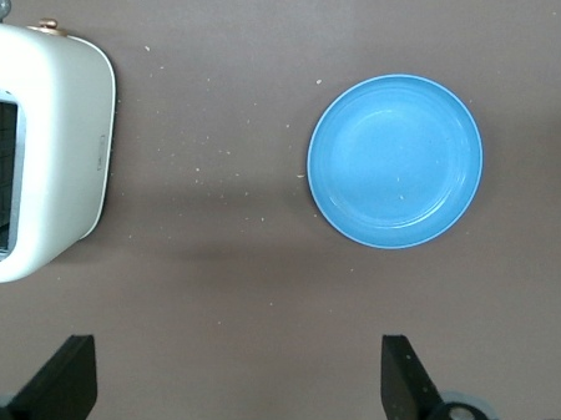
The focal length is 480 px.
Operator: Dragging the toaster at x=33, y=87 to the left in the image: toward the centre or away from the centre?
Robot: Away from the centre.
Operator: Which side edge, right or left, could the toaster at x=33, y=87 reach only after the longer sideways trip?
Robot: Right.
